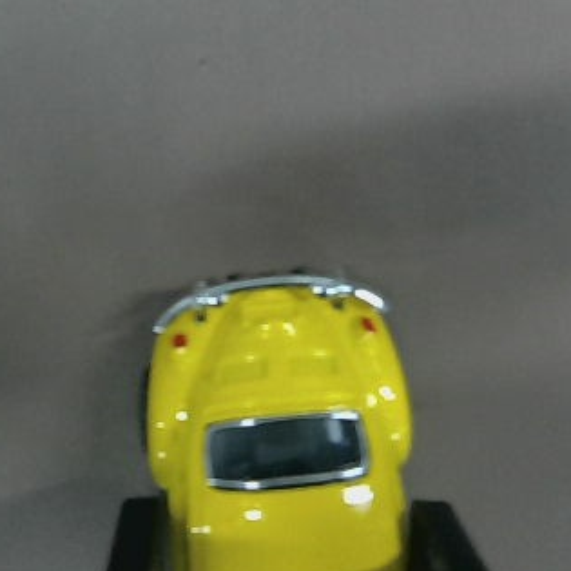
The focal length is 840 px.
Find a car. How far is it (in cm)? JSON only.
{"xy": [276, 390], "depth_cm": 14.1}
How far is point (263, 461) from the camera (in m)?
0.14
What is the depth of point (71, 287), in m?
0.16
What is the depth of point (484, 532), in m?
0.18
